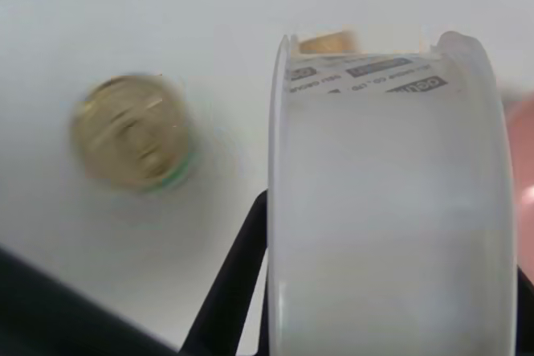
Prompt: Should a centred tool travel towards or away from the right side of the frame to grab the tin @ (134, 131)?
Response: away from

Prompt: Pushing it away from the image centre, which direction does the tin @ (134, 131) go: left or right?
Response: left

